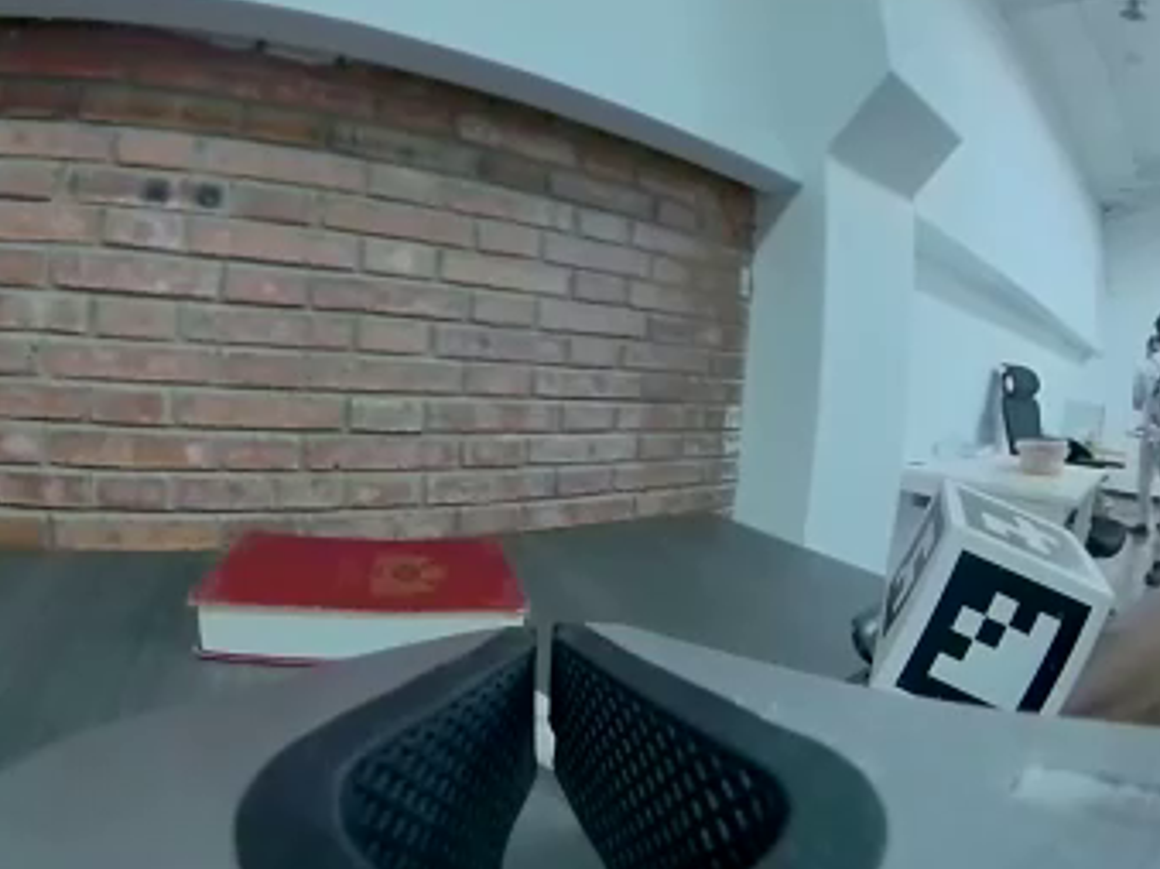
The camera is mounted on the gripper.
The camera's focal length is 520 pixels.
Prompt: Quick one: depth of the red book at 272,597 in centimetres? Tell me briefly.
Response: Roughly 38.7 centimetres.

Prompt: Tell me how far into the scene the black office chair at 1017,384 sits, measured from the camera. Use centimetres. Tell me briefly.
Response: 193.8 centimetres or so.

